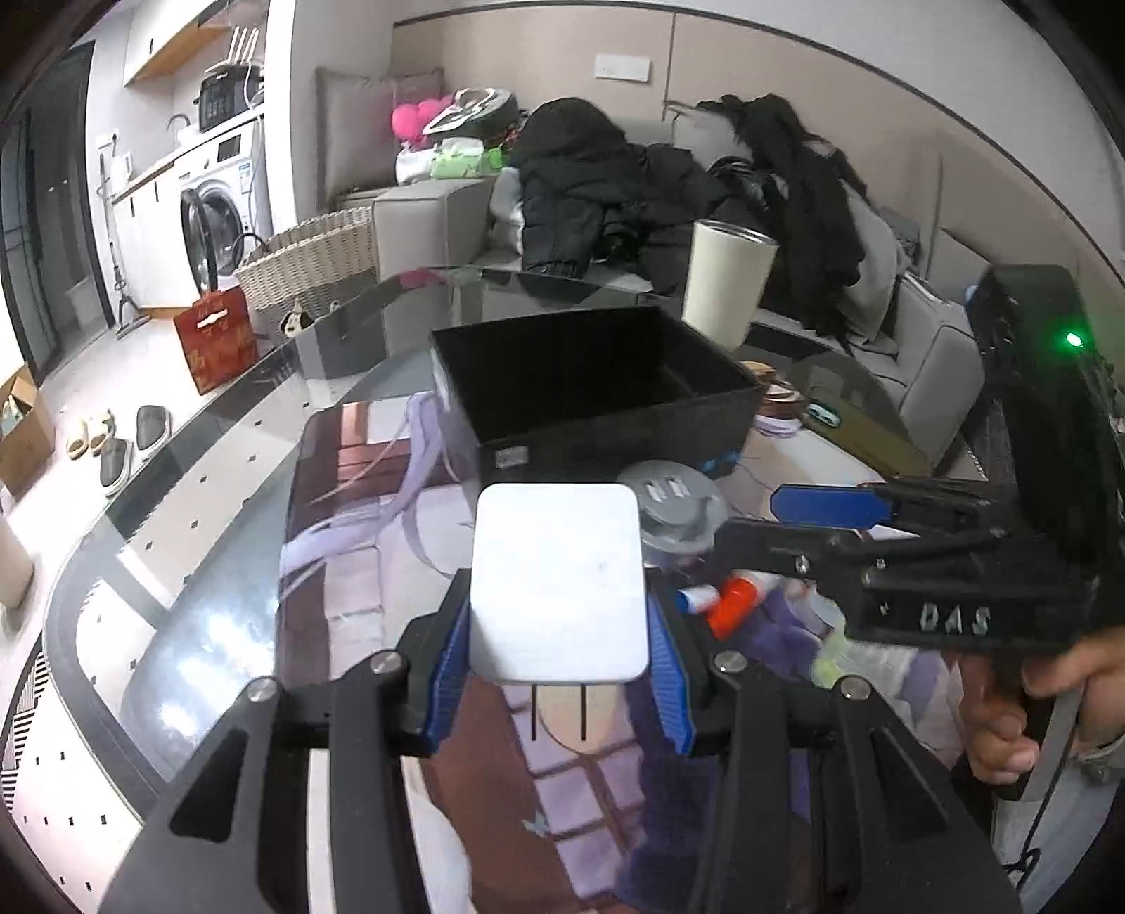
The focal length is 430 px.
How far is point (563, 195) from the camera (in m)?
0.87
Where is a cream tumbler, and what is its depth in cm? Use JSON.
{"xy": [732, 258], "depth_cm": 35.3}
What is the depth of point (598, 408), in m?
0.35
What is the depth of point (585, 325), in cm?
29.4
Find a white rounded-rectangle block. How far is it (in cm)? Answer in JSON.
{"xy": [556, 591], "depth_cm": 10.7}
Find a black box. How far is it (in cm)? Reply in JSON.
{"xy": [564, 394], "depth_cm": 32.4}
